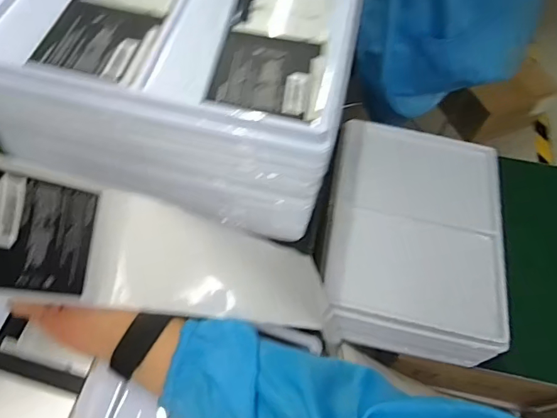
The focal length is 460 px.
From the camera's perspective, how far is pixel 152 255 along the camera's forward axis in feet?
1.262

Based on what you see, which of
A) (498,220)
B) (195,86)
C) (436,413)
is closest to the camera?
(436,413)

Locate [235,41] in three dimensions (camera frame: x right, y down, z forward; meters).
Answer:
(-0.039, -0.152, 0.413)

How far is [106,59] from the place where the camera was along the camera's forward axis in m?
0.384

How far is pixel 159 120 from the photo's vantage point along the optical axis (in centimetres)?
38.3

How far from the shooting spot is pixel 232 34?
1.368ft

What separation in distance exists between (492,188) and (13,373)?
2.193ft

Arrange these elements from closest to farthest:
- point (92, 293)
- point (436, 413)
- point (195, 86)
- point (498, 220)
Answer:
1. point (436, 413)
2. point (92, 293)
3. point (195, 86)
4. point (498, 220)

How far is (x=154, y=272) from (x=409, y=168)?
0.515 meters

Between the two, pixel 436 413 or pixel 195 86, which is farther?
pixel 195 86

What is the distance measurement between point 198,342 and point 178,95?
199 millimetres

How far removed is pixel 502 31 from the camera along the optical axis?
2.924 feet

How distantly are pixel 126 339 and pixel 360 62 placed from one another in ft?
2.503

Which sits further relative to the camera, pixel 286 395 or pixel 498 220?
pixel 498 220

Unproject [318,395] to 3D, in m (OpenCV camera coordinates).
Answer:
(0.028, 0.133, 0.341)

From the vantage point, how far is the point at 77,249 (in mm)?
332

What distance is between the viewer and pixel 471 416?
30.1cm

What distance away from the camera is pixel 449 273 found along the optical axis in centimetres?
69.1

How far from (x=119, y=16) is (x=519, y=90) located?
1272 millimetres

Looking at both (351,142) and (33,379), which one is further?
(351,142)

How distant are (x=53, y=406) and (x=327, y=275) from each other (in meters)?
0.358

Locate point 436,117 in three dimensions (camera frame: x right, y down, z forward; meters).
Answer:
(0.475, -0.277, 1.411)

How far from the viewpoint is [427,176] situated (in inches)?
30.15
